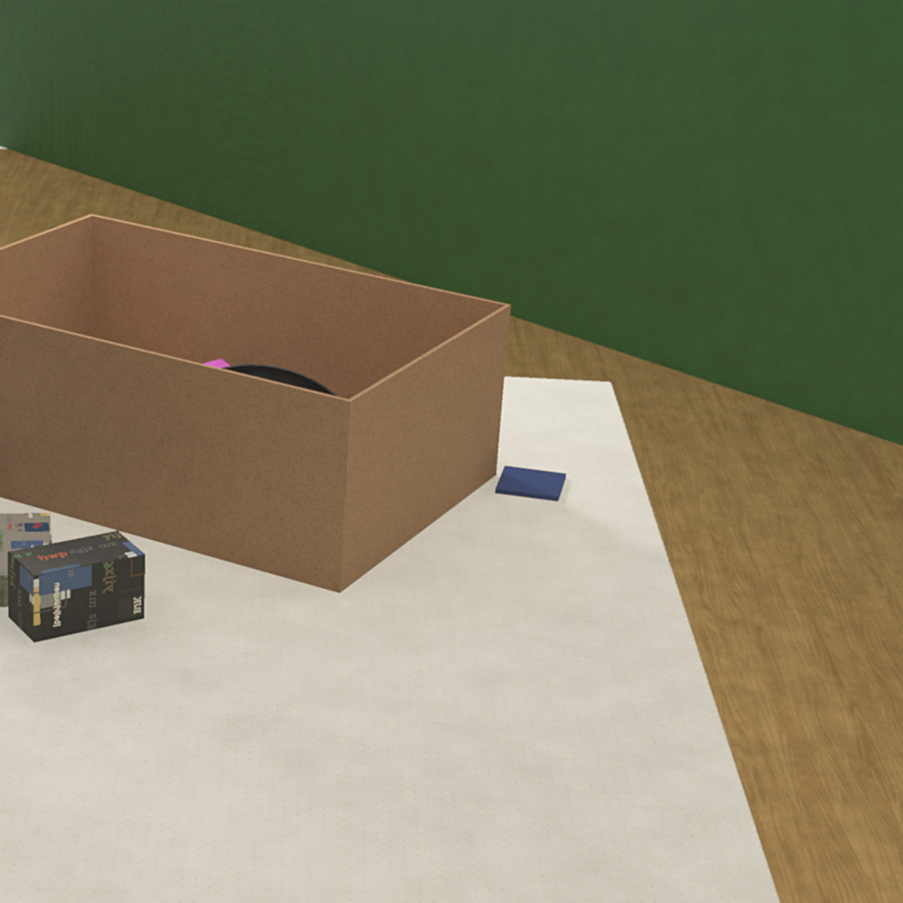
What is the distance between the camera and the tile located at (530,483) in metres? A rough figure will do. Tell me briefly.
2.6 m or so.
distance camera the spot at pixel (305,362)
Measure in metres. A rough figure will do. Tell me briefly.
About 2.7 m.
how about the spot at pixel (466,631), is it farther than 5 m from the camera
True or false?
False
